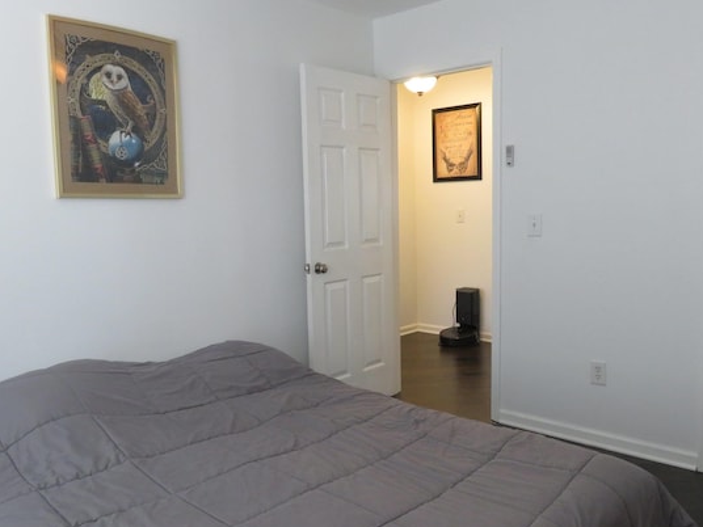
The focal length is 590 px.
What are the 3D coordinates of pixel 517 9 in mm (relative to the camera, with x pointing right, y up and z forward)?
(886, 1354, 3170)

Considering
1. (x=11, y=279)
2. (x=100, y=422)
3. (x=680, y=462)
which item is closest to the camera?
(x=100, y=422)

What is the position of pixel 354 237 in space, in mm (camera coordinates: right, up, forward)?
(20, 154, 3579)

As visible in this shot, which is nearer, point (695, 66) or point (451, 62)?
point (695, 66)

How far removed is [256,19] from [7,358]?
6.78 feet

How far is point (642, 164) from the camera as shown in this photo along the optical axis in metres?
2.83

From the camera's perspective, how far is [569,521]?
1.40 metres

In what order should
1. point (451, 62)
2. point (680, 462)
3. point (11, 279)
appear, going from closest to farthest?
point (11, 279) < point (680, 462) < point (451, 62)

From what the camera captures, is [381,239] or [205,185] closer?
[205,185]

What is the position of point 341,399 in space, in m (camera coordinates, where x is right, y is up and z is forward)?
(-0.04, -0.54, 2.35)

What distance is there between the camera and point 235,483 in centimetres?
165

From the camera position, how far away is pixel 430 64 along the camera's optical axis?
3.56 meters

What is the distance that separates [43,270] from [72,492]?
3.78 feet

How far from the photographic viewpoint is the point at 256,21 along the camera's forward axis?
10.4ft

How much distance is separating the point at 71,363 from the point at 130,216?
0.75 meters

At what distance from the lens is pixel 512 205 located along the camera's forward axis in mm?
3271

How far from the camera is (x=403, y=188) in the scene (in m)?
5.67

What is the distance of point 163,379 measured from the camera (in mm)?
2348

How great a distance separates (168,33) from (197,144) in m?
0.53

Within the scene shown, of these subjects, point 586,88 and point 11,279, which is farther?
point 586,88

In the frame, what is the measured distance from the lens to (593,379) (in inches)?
120

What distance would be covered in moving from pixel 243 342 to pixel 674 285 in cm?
205

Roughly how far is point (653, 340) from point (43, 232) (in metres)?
2.81
